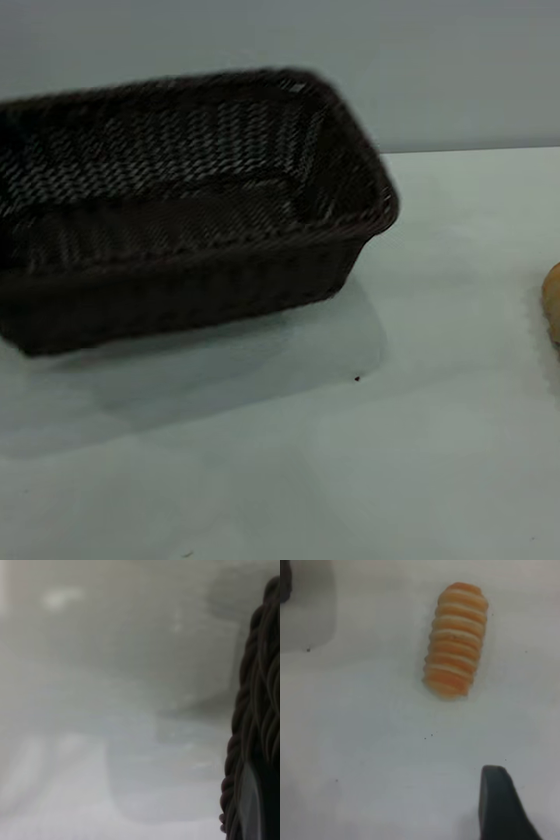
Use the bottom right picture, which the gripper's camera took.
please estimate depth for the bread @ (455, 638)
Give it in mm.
408 mm.

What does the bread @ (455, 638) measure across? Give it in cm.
6.3 cm.

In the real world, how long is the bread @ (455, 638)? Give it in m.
0.145 m.

